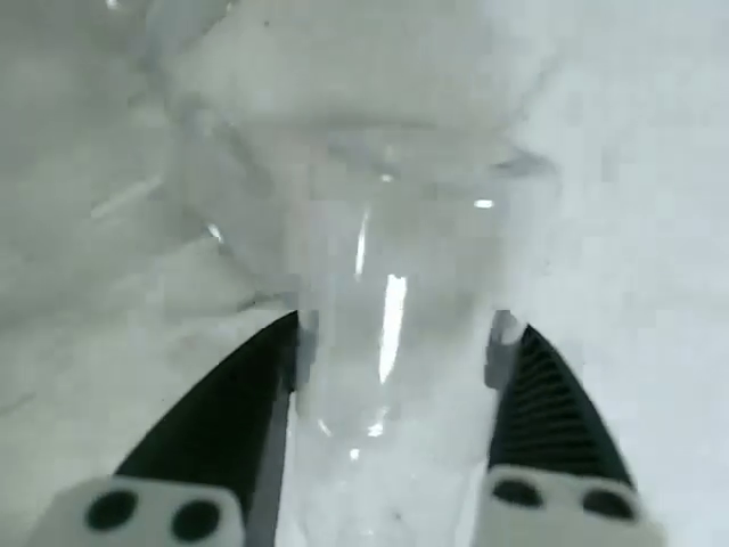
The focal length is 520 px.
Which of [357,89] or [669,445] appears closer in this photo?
[357,89]

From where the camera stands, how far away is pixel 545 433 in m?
0.10

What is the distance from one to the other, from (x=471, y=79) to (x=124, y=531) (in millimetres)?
105

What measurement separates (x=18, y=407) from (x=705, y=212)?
0.611 feet

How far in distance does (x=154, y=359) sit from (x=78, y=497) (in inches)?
2.63

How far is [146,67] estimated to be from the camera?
4.40 inches

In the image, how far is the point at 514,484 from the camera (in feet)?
0.26

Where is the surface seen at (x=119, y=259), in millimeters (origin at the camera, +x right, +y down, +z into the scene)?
(-59, -2, 128)

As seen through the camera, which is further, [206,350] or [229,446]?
[206,350]

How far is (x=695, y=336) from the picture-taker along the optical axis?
5.41 inches

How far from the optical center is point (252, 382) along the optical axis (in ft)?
0.35

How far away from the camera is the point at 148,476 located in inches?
3.21

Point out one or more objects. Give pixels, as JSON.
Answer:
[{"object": "clear bottle", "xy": [387, 262]}]

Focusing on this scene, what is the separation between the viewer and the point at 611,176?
12.1 cm

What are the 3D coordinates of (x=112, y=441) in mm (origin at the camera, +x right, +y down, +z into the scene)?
(-71, 51, 149)

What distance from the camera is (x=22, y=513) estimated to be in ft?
0.52

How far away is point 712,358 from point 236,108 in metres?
0.14
